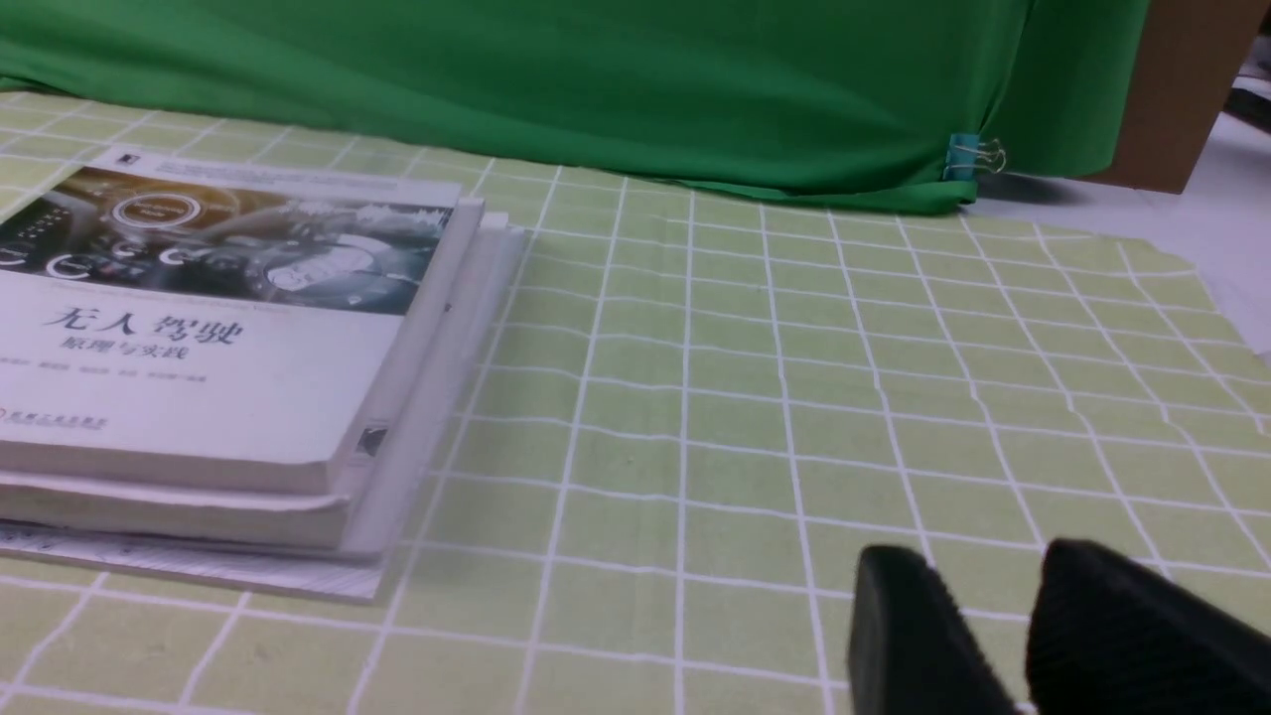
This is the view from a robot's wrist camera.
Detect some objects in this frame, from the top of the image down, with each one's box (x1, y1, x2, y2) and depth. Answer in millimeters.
- green cloth: [0, 0, 1148, 214]; 597 mm
- brown cardboard box: [1086, 0, 1271, 194]; 630 mm
- green cloth: [0, 94, 1271, 715]; 355 mm
- blue binder clip: [941, 133, 1007, 181]; 604 mm
- book: [0, 148, 483, 497]; 360 mm
- book: [0, 214, 523, 559]; 362 mm
- book: [0, 228, 524, 603]; 296 mm

